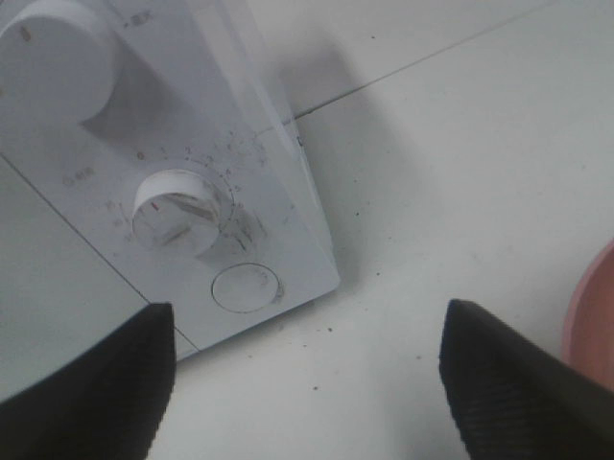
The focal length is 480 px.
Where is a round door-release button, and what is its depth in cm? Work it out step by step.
Location: (247, 286)
Opposite edges: (215, 301), (274, 275)
Size in pixels = sqrt((274 - 215)**2 + (301 - 275)**2) = 64 px
Physical size ~ 3.5 cm
Distance from the camera = focal length * physical size / size in pixels = 480 * 3.5 / 64 = 26.2 cm
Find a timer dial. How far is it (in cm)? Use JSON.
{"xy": [177, 212], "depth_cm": 20.1}
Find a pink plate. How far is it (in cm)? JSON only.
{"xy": [594, 317], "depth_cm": 19.3}
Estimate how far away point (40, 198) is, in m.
0.207
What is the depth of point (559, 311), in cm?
22.1
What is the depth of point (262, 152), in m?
0.210
